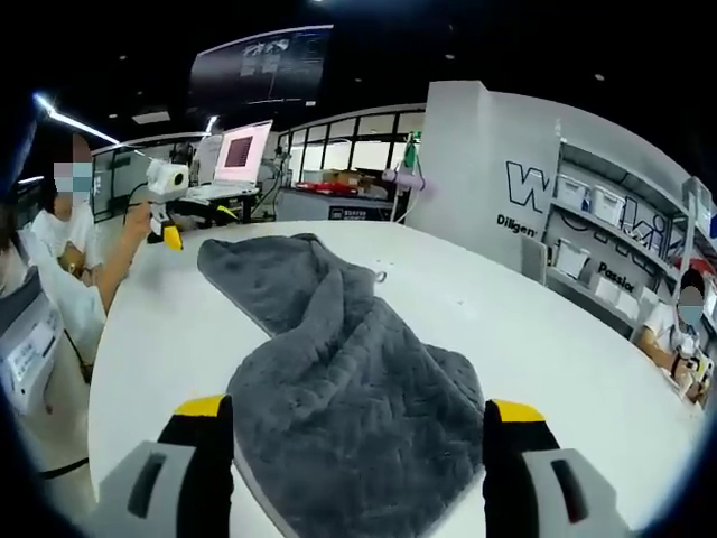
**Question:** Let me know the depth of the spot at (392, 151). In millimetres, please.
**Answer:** 3335mm

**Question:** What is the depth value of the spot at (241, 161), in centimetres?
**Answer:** 65.9cm

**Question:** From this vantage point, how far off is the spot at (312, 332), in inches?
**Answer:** 9.1in

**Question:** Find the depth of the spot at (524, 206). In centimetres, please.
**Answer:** 191.6cm

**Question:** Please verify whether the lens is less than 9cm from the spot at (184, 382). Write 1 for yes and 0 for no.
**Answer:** 0

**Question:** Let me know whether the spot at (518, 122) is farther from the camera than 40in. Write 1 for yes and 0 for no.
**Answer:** 1

